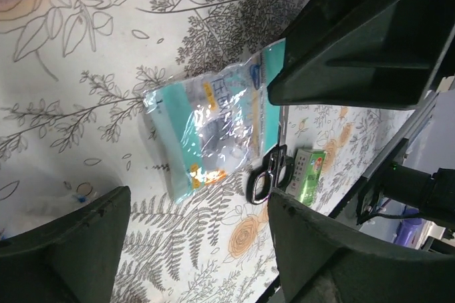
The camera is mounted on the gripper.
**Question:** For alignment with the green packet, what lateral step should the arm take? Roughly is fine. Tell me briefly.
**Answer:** Around 102 millimetres right.

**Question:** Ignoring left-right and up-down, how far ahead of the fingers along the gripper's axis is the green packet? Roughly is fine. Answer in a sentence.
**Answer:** That'd be 85 millimetres.

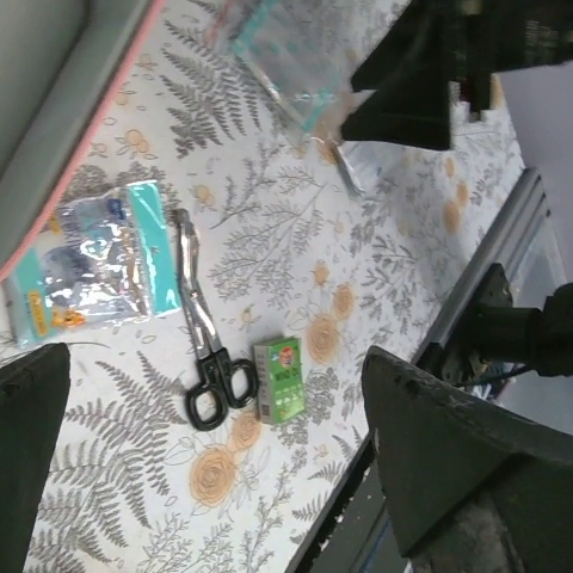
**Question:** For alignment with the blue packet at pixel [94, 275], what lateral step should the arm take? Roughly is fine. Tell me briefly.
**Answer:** Around 65 millimetres left.

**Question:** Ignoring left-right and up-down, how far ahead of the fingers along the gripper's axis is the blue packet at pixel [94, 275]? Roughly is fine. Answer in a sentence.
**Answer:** That'd be 104 millimetres.

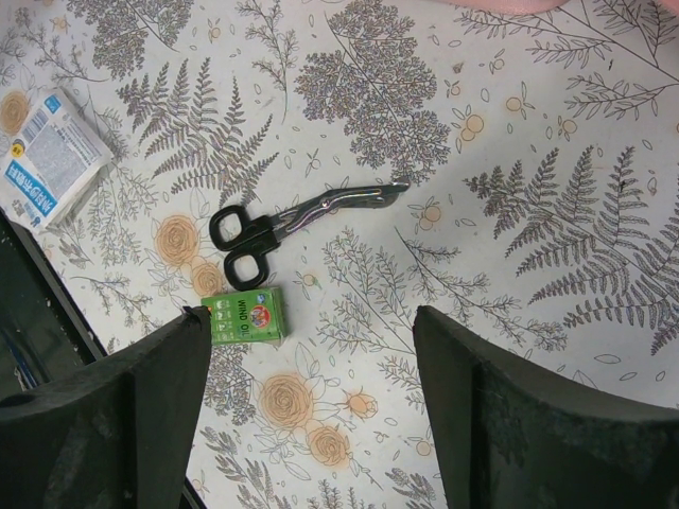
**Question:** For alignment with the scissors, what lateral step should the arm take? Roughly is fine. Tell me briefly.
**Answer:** Around 34 millimetres left.

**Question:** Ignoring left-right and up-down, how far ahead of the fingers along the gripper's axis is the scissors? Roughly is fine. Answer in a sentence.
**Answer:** That'd be 143 millimetres.

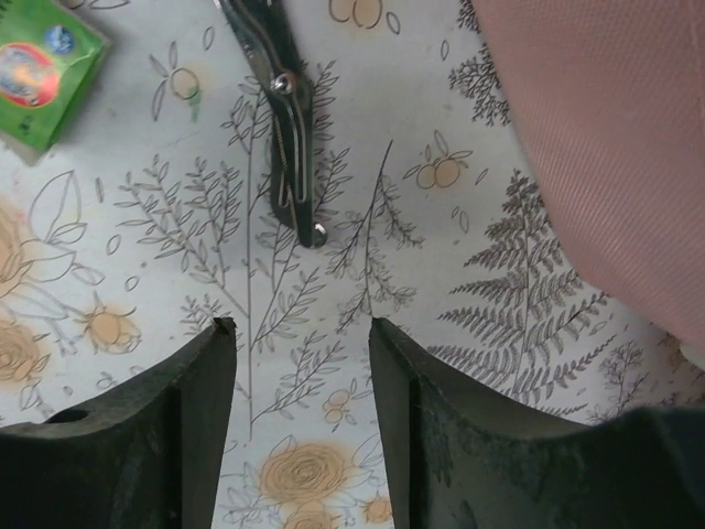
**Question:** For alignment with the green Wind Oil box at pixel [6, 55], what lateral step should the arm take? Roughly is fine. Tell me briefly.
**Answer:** Around 72 millimetres left.

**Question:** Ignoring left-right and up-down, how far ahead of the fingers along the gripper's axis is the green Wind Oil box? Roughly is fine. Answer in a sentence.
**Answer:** That'd be 31 millimetres.

